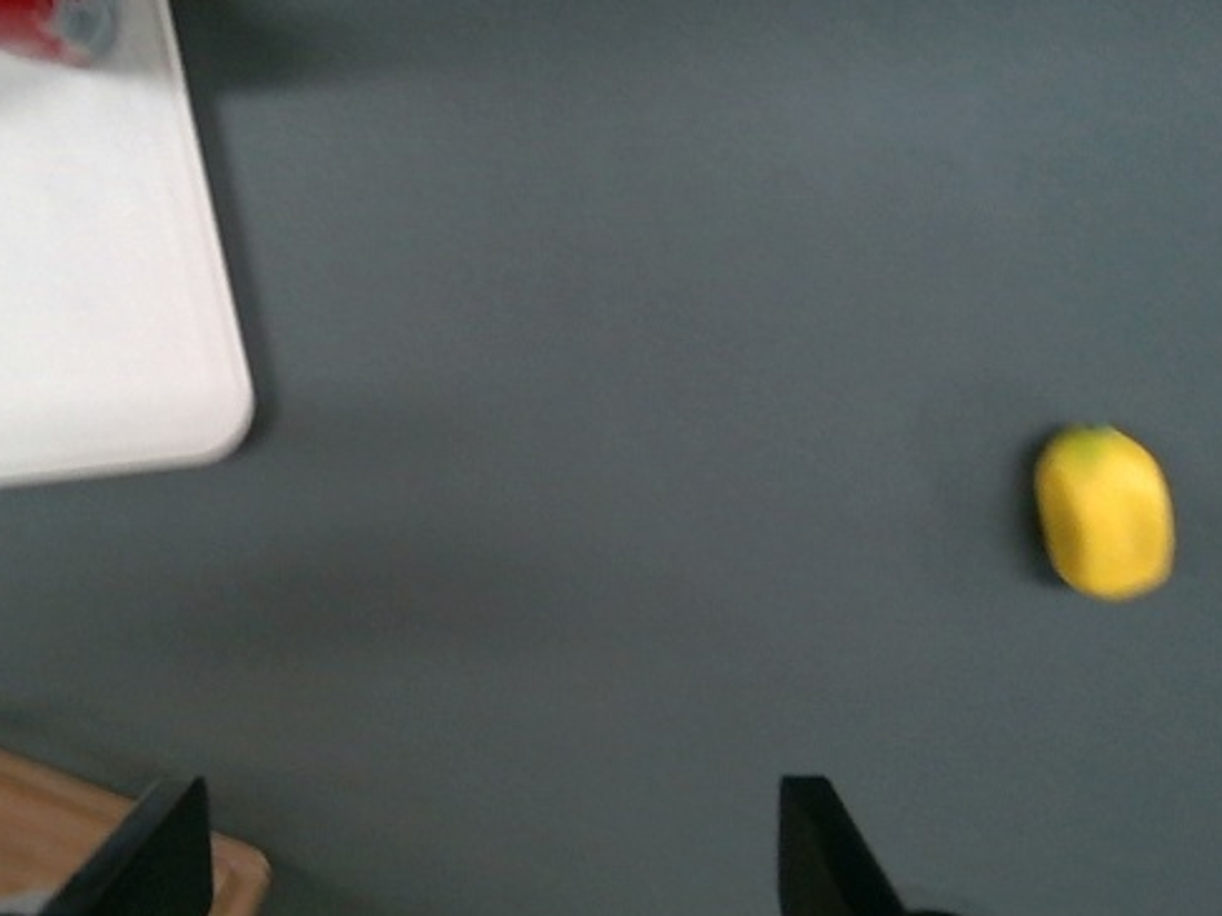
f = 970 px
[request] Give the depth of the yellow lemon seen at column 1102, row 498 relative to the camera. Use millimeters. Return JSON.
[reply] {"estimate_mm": 421}
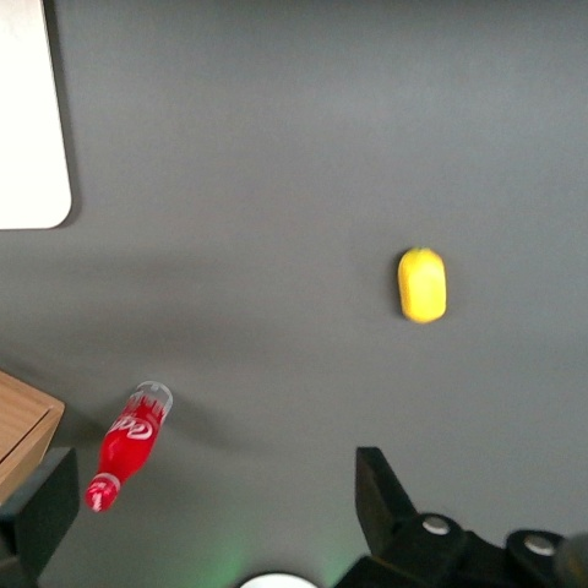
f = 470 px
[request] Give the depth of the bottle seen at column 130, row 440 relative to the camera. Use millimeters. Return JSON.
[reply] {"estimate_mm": 498}
